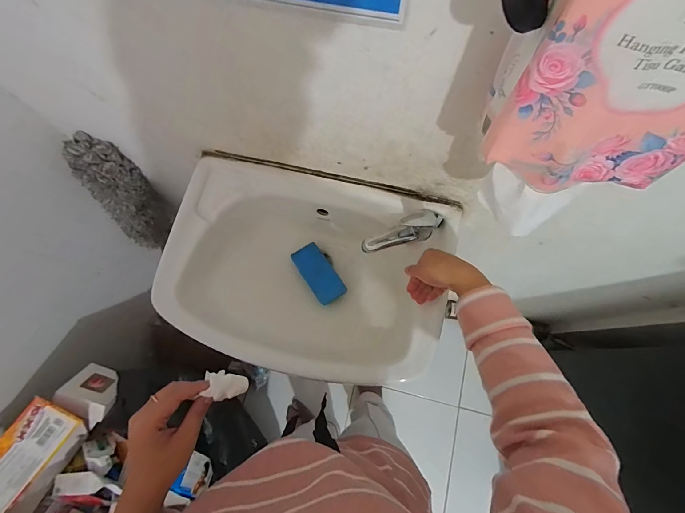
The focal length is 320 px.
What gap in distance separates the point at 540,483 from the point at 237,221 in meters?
0.569

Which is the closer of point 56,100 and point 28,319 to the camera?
point 56,100

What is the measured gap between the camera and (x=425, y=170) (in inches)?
19.86

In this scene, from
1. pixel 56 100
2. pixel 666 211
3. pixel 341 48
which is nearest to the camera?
pixel 341 48

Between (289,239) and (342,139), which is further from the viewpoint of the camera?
(289,239)

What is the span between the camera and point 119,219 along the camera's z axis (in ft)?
2.778

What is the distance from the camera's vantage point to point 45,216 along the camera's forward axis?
2.611ft

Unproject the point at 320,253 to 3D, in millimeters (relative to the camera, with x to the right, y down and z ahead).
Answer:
(-45, -6, 675)

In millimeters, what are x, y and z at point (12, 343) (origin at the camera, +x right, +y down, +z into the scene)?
(-915, 241, 895)

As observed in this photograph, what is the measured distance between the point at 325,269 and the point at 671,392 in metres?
0.831

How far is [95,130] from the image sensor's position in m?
0.765

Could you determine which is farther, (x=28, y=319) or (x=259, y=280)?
(x=28, y=319)

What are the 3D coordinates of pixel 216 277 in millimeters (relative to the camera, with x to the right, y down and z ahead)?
(-244, 40, 626)

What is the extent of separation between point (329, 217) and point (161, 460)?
44.9 centimetres

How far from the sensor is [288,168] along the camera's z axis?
0.593 m

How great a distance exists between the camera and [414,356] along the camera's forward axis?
0.531m

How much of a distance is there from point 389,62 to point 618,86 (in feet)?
0.668

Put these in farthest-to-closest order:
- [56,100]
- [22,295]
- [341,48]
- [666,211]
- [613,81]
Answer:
1. [22,295]
2. [56,100]
3. [666,211]
4. [341,48]
5. [613,81]

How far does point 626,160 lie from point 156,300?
0.661m

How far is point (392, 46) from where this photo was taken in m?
0.317

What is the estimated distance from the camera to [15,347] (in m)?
0.906

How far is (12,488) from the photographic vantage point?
595mm

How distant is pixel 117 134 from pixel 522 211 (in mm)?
929
